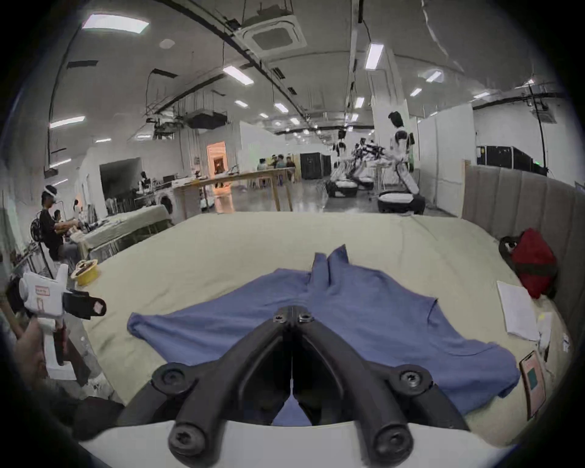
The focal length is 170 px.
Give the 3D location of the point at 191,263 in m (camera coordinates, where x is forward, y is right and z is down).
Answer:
(0.558, -0.370, 0.107)

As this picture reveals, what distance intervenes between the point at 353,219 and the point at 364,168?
4.242 meters

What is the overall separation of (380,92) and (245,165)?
5.416 m

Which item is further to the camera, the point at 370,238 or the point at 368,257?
the point at 370,238

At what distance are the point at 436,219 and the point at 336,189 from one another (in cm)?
296.0

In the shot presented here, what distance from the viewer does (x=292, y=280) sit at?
0.427 m

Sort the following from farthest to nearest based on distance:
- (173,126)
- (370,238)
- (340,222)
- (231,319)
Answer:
(173,126) > (340,222) > (370,238) > (231,319)

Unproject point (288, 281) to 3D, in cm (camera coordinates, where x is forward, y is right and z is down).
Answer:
(42.3, -1.0, 11.9)

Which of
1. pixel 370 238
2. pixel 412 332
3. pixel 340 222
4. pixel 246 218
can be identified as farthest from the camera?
pixel 246 218

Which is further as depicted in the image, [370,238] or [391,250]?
[370,238]

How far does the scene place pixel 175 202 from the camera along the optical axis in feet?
7.649

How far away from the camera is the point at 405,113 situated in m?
2.359

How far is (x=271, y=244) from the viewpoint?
0.668 m

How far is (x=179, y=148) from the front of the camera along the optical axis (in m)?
6.318

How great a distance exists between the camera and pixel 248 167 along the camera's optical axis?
2.070 meters

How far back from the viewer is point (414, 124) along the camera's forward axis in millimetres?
2813

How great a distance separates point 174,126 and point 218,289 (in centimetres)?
859.4

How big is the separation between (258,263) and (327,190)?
136.06 inches

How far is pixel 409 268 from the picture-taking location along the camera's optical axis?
0.421 meters

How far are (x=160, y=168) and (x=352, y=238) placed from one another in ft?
26.804

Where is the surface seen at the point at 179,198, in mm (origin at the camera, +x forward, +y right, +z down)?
(2359, -1804, -570)

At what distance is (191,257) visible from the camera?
0.607 metres

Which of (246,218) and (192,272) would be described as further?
(246,218)
